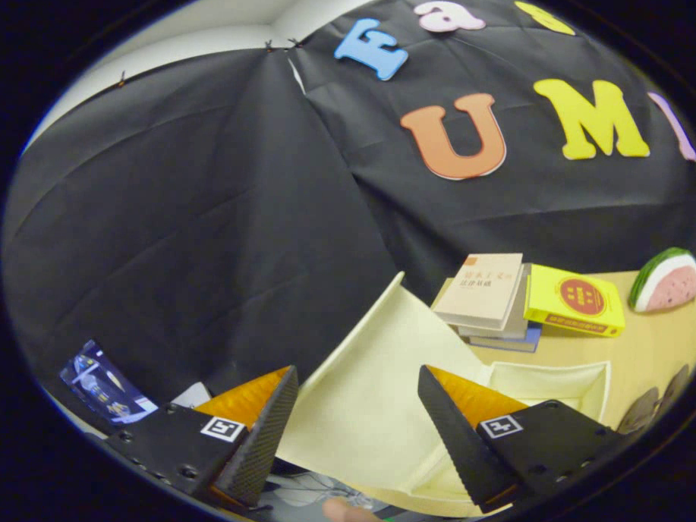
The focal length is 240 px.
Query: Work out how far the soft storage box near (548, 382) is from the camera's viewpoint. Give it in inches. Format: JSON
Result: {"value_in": 8.8}
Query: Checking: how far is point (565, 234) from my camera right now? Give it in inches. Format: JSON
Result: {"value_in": 21.9}
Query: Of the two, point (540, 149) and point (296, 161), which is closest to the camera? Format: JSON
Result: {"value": "point (540, 149)"}
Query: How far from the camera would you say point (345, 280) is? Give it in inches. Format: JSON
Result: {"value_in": 37.0}
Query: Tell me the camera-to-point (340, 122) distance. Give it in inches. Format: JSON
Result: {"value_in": 34.4}
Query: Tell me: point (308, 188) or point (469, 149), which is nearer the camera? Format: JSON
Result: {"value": "point (469, 149)"}
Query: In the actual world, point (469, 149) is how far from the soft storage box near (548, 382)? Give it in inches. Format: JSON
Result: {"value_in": 31.4}
